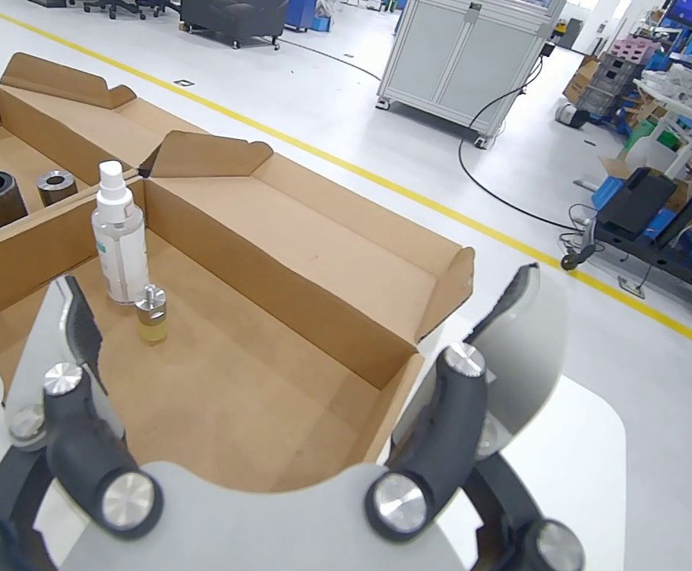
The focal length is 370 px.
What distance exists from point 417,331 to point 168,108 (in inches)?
84.65

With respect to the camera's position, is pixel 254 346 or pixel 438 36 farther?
pixel 438 36

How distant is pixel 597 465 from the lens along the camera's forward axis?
1.250 feet

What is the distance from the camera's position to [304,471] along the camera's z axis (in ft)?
0.925

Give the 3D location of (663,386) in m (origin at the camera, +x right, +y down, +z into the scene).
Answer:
(1.101, 0.352, 1.407)

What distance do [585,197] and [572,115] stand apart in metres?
1.647

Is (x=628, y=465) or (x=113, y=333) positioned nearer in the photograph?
(x=113, y=333)

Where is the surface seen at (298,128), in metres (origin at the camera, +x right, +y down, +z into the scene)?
(-0.297, -0.966, 2.157)

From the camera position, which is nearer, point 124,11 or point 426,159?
point 426,159

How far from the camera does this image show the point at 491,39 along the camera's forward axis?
239.7 cm

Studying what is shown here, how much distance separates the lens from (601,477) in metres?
0.372

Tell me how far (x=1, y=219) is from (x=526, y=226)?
85.00 inches

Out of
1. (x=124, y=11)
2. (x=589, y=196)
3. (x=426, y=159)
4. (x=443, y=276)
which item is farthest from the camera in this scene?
(x=124, y=11)

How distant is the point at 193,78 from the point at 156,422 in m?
2.747

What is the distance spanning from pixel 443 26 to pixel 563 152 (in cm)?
144.4

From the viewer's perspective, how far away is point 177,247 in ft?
1.263

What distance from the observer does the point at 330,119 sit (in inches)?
95.18

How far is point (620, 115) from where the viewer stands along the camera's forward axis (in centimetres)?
382.3

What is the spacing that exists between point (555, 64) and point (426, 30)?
4.271m

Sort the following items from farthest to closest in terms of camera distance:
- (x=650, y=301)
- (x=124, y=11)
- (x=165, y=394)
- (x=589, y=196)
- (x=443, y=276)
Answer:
(x=124, y=11) → (x=589, y=196) → (x=650, y=301) → (x=443, y=276) → (x=165, y=394)

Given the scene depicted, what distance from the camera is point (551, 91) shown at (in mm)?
4690

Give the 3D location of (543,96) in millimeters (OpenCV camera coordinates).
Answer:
(2333, -2228, 4424)

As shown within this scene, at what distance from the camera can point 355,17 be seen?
20.060ft
